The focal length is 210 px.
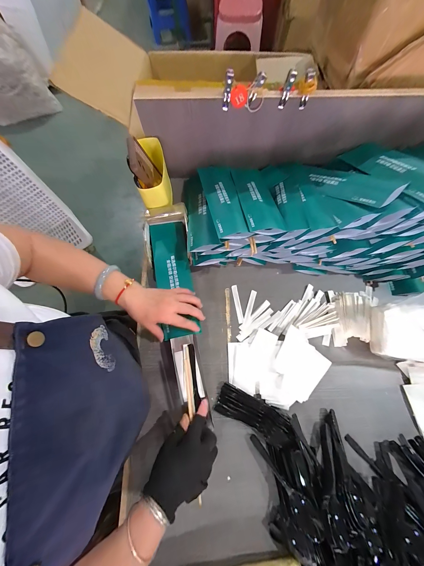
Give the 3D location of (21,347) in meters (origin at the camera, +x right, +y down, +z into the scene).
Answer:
(-0.185, 0.062, 0.199)

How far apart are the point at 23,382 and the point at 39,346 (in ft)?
0.112

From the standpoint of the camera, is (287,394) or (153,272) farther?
(153,272)

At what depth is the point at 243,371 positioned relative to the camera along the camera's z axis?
0.429 meters

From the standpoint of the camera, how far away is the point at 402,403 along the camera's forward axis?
41.1cm

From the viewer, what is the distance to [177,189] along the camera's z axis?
60.4 cm

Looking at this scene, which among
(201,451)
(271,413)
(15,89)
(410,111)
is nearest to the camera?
(201,451)

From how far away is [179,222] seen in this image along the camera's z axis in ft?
1.703

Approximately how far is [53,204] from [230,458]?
1.471 metres

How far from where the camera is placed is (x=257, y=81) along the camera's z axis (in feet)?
1.274

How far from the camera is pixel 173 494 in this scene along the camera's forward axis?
1.022 ft

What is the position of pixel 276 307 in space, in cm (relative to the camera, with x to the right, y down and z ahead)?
(14.9, 5.6, 47.7)

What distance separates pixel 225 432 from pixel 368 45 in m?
0.825

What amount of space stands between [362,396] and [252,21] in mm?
1920

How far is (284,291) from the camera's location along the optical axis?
48.7 centimetres

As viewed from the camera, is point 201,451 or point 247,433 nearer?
point 201,451

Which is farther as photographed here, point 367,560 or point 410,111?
point 410,111

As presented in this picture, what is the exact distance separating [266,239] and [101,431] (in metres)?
0.391

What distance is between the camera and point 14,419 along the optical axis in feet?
0.586

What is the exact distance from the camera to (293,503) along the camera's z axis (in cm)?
34.0

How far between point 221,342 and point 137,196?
4.452 ft

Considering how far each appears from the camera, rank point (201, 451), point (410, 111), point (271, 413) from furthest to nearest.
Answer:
point (410, 111) → point (271, 413) → point (201, 451)

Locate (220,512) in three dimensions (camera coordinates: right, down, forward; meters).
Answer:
(0.015, 0.404, 0.362)
